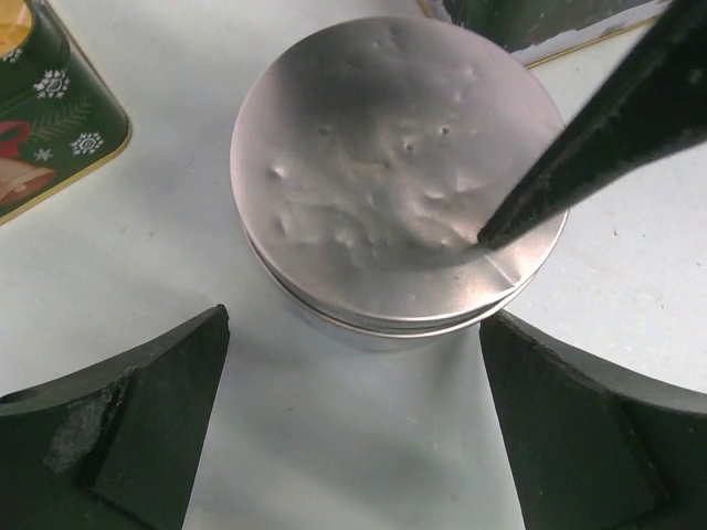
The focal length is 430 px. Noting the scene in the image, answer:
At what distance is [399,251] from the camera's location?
0.312ft

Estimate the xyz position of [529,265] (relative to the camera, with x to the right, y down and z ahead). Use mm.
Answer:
(38, -1, 95)

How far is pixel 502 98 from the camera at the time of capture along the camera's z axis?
0.346ft

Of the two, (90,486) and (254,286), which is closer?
(90,486)

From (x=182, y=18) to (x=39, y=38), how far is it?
0.08 metres

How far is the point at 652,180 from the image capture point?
0.579 feet

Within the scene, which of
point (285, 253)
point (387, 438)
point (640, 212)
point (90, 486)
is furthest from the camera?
point (640, 212)

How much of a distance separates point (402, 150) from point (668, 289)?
0.13 m

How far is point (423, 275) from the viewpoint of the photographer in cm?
9.4

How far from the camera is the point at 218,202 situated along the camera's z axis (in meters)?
0.17

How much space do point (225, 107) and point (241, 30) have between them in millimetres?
40

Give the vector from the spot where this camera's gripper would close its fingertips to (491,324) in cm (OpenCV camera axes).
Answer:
(4.5, 0.0, -1.0)

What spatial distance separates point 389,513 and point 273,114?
0.13 metres

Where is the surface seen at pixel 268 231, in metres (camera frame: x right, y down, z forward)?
(-0.020, -0.008, 0.096)

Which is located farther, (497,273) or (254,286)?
(254,286)

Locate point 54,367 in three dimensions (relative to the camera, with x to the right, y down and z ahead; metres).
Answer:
(-0.106, 0.034, 0.149)

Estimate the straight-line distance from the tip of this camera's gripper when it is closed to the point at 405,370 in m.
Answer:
0.03

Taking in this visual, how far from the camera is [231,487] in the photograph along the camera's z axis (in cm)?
14.1

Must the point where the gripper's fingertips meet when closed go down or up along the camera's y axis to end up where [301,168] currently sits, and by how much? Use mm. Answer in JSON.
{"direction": "up", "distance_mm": 41}

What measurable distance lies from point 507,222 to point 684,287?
13.1 centimetres

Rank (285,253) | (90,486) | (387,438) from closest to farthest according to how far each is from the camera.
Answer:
(90,486), (285,253), (387,438)

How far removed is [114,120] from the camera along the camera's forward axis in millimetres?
163

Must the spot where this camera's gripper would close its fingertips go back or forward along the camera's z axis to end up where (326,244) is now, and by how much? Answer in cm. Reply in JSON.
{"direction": "back", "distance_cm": 5.4}

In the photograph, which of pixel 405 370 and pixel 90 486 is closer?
pixel 90 486

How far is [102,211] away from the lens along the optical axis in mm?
165

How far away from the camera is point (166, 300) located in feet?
0.51

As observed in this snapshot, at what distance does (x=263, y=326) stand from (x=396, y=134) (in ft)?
0.28
